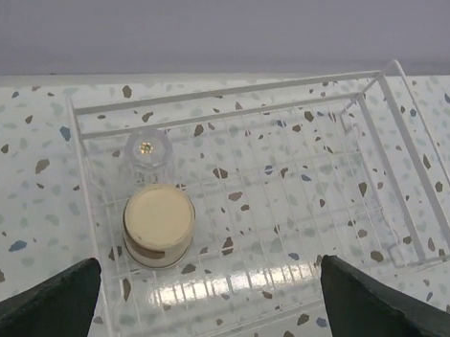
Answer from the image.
how far till the fingertips are even with the cream-topped cup
[A] 8.9 centimeters [B] 14.3 centimeters
-> B
What lateral offset separates the dish rack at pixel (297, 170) from the gripper's fingertips?
[A] 10.5 centimeters to the right [B] 10.5 centimeters to the left
-> A
Need the left-right offset of the cream-topped cup wrt the fingertips.
[A] 5.8 centimeters to the left [B] 5.8 centimeters to the right
-> A
Is the dish rack still farther away than 20 centimeters along the line the tool tip is pointing?
[A] Yes [B] No
-> A
